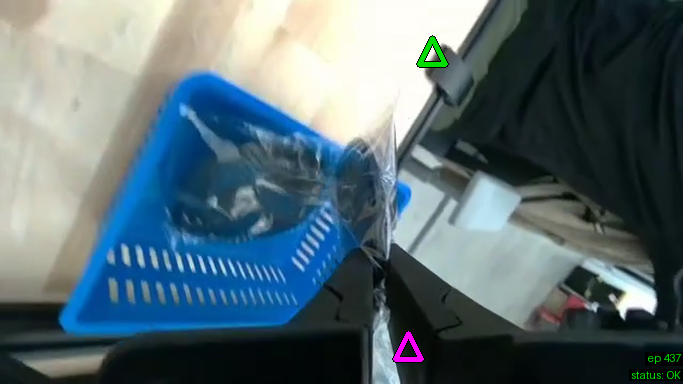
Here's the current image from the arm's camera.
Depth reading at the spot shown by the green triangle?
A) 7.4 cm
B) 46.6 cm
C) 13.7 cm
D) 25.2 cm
D) 25.2 cm
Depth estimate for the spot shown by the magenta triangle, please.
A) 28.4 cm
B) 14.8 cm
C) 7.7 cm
C) 7.7 cm
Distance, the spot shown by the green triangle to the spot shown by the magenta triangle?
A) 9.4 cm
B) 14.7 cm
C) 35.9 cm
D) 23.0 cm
D) 23.0 cm
